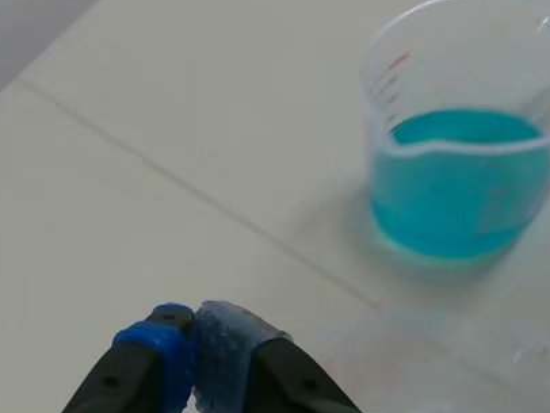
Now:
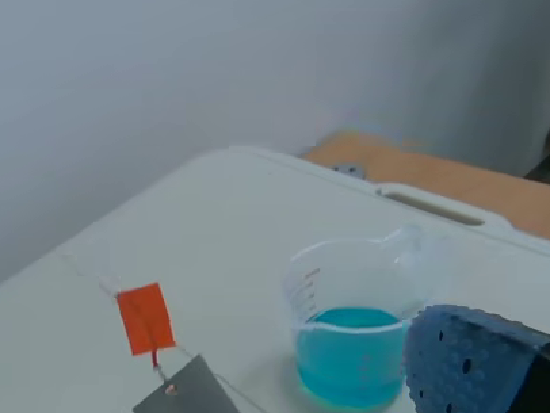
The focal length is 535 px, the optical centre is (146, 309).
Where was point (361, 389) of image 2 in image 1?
[476, 233]
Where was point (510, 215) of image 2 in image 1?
out of view
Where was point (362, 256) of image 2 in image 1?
[486, 20]
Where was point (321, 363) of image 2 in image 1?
[420, 201]
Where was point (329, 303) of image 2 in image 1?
[420, 107]
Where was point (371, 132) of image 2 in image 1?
out of view
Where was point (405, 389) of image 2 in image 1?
[535, 224]
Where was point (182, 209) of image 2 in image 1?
out of view
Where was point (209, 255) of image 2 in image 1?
[226, 57]
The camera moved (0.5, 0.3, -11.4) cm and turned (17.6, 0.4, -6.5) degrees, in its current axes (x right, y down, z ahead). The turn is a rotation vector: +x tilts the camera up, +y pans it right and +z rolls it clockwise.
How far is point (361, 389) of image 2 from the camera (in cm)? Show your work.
Match in image 1: (476, 233)
Lens distortion: small
Corrected for the turn = (476, 233) rotated by (-17.6, -0.4, 6.5) degrees = (473, 437)
Shift in x = 473 - 361 = 112 px
Pixels from centre = 473 - 146 = 327 px
Depth = (focal length · move right - pixels from centre · move ahead) / shift = (535 · 0.5 - 327 · (-11.4)) / 112 = (267.5 - (-3727.8)) / 112 = 3995.3 / 112 = 35.7 cm
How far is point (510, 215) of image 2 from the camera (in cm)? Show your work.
Match in image 1: out of view, so can't triangulate
Depth by eye ≈ 72.1 cm
